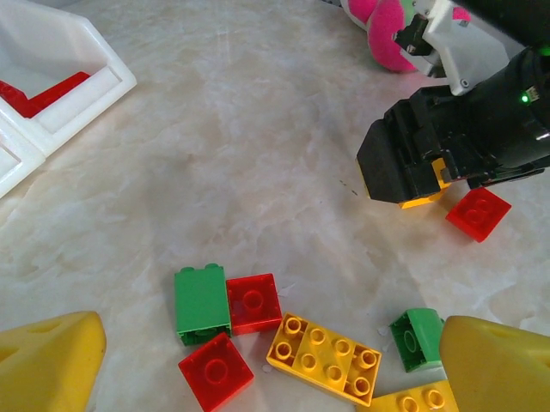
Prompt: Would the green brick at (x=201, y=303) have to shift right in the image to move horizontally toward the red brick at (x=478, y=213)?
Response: Yes.

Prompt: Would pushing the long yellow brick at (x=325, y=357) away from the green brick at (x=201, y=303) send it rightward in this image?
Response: Yes.

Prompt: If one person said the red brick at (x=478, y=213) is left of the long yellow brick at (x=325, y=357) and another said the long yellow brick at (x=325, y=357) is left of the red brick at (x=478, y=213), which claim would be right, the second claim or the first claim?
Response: The second claim.

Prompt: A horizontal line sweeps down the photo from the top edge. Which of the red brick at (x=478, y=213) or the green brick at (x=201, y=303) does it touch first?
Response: The red brick.

